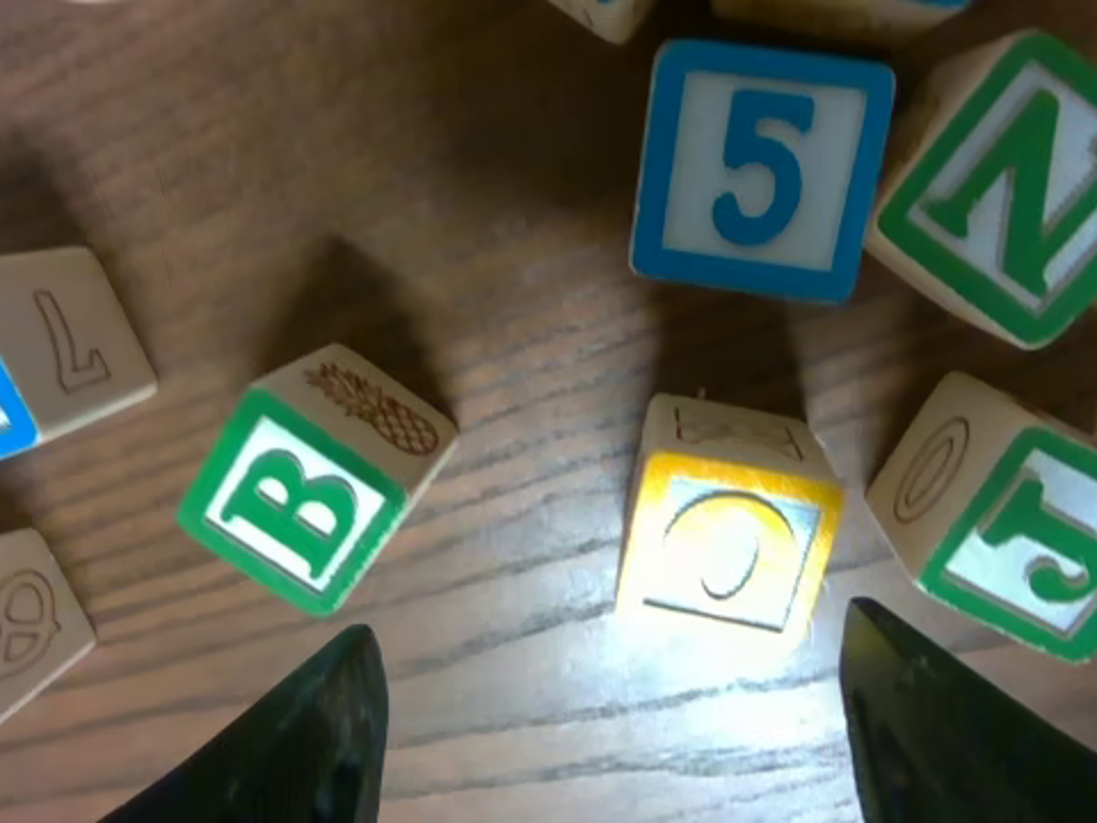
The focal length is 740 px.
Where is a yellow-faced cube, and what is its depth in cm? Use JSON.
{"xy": [739, 490], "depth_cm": 10.8}
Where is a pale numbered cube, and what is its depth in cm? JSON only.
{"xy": [769, 117], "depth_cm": 9.3}
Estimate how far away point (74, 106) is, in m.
0.131
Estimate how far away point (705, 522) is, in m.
0.110
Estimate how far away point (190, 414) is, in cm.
14.7
